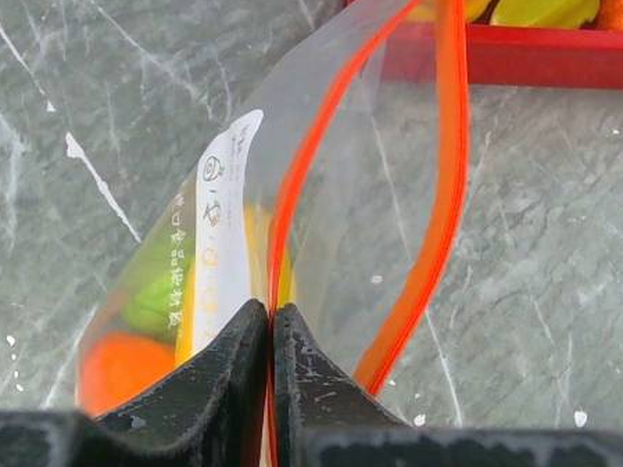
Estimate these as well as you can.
Input: Does the point at (189, 363) appear closer to the camera than the point at (376, 200) in this picture? Write 1 for yes and 0 for no.
Output: 1
Input: Does the point at (156, 426) appear closer to the camera than the point at (533, 65) in this picture? Write 1 for yes and 0 for no.
Output: 1
Input: Does the point at (525, 412) appear closer to the camera than the point at (332, 3) in this picture? Write 1 for yes and 0 for no.
Output: 1
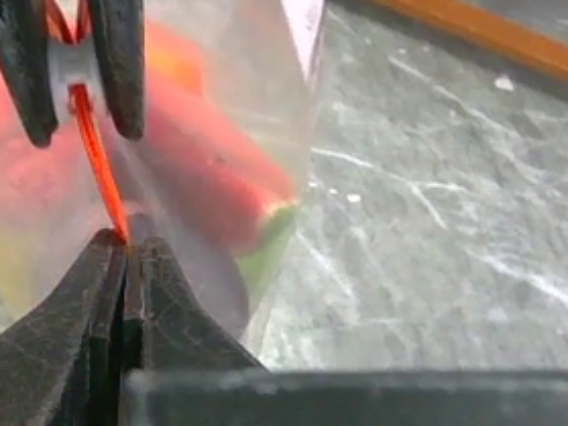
Input: Does the point at (1, 390) appear closer to the camera than the point at (72, 300) in this picture? Write 1 for yes and 0 for no.
Output: 1
Input: Does the point at (33, 316) appear closer to the camera than the point at (534, 113) in this picture? Write 1 for yes and 0 for no.
Output: 1
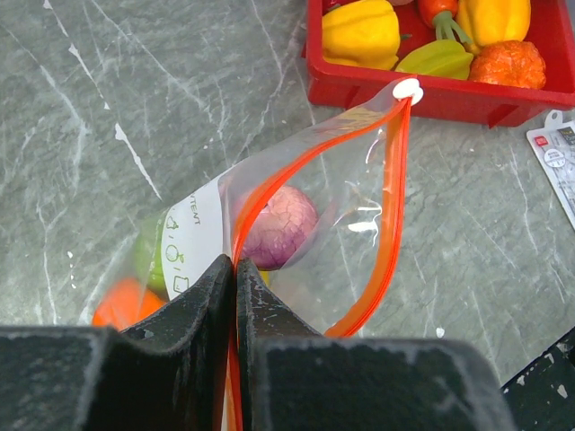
Input: Does the point at (91, 281) appear closer to the camera than the point at (370, 268) in this picture? Write 1 for yes and 0 for no.
Output: 1
